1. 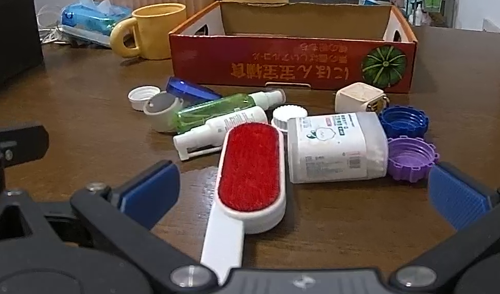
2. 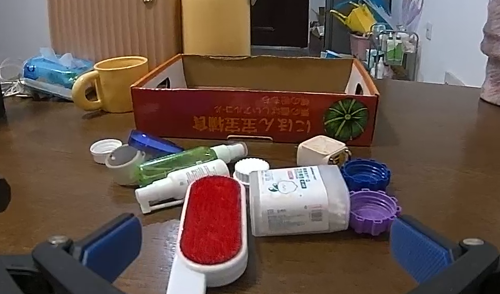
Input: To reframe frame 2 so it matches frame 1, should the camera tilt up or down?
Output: down
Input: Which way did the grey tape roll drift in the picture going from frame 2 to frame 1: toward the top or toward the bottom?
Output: toward the top
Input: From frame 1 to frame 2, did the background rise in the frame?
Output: no
